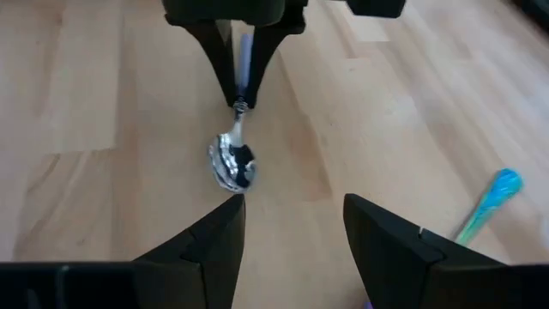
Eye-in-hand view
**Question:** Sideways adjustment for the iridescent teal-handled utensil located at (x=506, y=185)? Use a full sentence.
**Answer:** Lining my fingers up with the iridescent teal-handled utensil located at (x=506, y=185) takes a sideways move of 0.176 meters to the right.

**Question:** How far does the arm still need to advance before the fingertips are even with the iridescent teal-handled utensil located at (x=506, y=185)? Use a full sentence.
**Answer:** Looking down the gripper's axis, the fingertips are behind the iridescent teal-handled utensil located at (x=506, y=185) by 0.102 meters.

